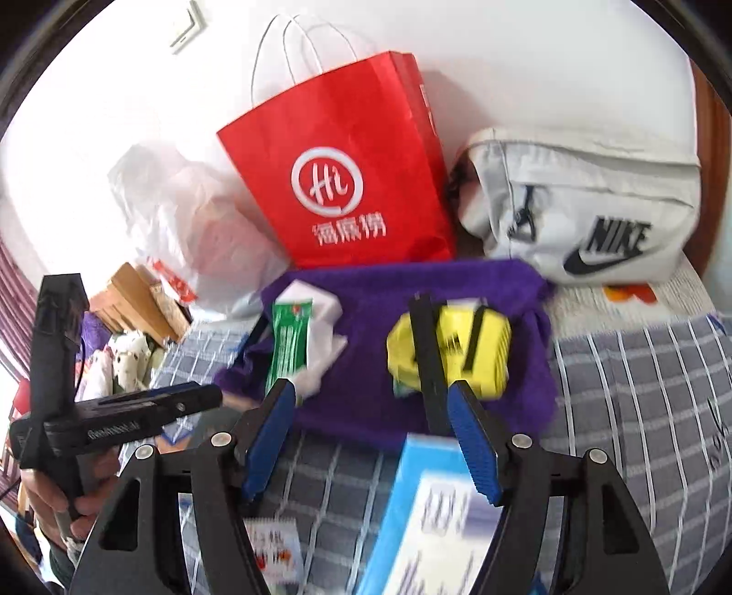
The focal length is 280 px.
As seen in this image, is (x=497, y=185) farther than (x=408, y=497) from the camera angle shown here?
Yes

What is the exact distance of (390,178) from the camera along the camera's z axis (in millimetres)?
267

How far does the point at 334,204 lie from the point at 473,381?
0.237 meters

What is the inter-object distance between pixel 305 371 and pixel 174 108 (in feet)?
1.715

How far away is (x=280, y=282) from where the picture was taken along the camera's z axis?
395mm

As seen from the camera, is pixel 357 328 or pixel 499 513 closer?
pixel 499 513

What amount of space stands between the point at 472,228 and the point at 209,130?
0.455 m

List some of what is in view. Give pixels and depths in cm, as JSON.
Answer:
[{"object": "light blue box", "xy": [425, 517], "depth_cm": 13.4}, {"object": "black strap", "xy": [425, 360], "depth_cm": 22.9}]

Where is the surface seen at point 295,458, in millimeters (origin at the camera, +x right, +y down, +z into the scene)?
(-76, 146, 245)

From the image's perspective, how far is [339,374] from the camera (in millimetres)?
295

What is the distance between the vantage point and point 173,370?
1.317ft

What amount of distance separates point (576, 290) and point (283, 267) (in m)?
0.412

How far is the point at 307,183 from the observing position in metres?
0.290

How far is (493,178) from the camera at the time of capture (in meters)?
0.253

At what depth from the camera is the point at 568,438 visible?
0.175 meters

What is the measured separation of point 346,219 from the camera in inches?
12.53

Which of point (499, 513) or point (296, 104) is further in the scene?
point (296, 104)

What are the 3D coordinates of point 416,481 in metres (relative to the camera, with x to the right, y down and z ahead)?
(0.028, 0.106, 0.152)
